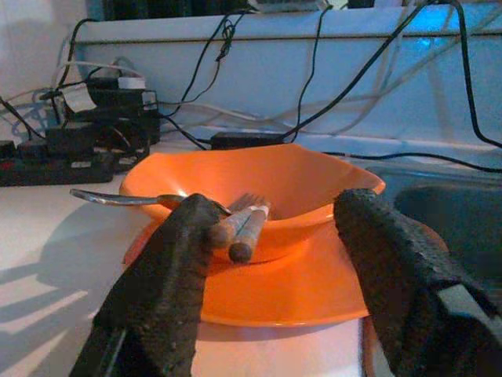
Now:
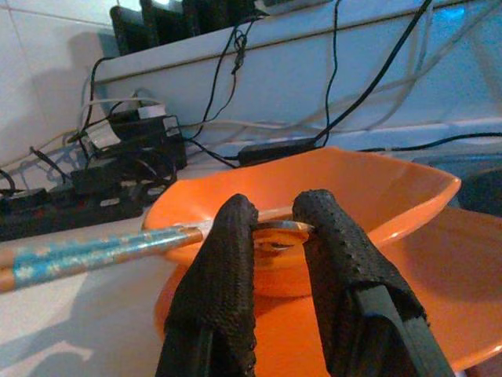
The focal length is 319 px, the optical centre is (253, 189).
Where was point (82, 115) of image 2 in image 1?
[58, 73]
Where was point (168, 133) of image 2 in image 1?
[145, 107]
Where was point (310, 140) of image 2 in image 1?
[279, 135]
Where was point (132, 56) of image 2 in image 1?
[117, 23]
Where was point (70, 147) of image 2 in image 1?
[41, 104]
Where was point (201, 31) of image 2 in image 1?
[192, 13]
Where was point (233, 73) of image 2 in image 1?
[217, 60]
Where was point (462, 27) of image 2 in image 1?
[424, 58]
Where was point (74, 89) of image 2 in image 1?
[52, 45]
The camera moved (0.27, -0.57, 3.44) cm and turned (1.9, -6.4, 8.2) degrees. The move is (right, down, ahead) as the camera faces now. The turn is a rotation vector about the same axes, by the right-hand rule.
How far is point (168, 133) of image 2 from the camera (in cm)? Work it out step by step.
Same point in image 1: (145, 107)
Lens distortion: small
With the camera's turn undone = (145, 107) rotated by (-1.9, 6.4, -8.2) degrees = (175, 134)
Parallax in x = 175 - 168 = 7 px, too small to triangulate
Estimated depth ≈ 58.9 cm
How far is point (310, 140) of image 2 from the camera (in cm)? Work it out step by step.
Same point in image 1: (279, 135)
Lens distortion: small
With the camera's turn undone = (279, 135) rotated by (-1.9, 6.4, -8.2) degrees = (308, 139)
Parallax in x = 308 - 310 = -2 px, too small to triangulate
Estimated depth ≈ 52.9 cm
